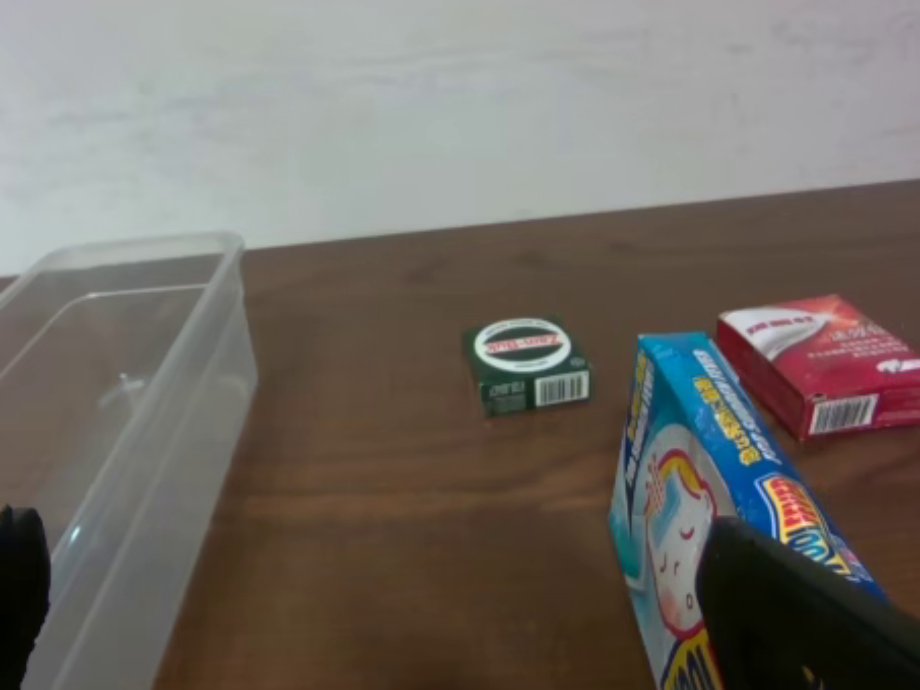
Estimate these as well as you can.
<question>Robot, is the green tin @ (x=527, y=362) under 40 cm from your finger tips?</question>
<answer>Yes</answer>
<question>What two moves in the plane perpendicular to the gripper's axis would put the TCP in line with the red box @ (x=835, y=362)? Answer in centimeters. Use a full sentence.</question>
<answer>The alignment correction needed for the red box @ (x=835, y=362) in gripper coordinates is 22.9 cm to the right and 8.0 cm down.</answer>
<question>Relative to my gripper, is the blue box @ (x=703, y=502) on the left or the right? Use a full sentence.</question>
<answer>To reach the blue box @ (x=703, y=502), the hand has to go right.</answer>
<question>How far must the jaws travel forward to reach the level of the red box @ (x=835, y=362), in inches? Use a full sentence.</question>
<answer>In the pointing direction, the distance still to close between the jaws and the red box @ (x=835, y=362) is 8.6 in.</answer>
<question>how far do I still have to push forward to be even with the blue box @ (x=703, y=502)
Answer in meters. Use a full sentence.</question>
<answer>Measured along the approach axis, the fingertips are short of the blue box @ (x=703, y=502) by 0.085 m.</answer>
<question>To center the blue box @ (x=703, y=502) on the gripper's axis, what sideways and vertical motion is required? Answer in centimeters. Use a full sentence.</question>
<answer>Aligning the claw with the blue box @ (x=703, y=502) in the end effector's frame takes 9.8 cm to the right and 5.8 cm down.</answer>
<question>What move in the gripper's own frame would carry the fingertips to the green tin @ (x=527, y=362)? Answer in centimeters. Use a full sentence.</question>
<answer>In the gripper's own frame, the offset from the fingertips to the green tin @ (x=527, y=362) is 8.6 cm to the right, 10.3 cm down and 26.1 cm forward.</answer>
